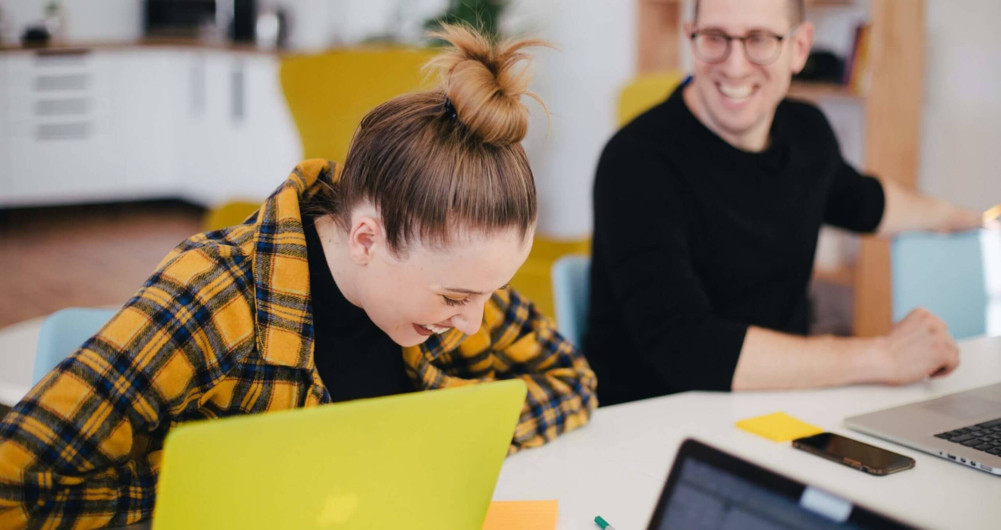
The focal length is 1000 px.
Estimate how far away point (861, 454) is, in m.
1.194
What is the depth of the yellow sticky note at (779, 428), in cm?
129.6
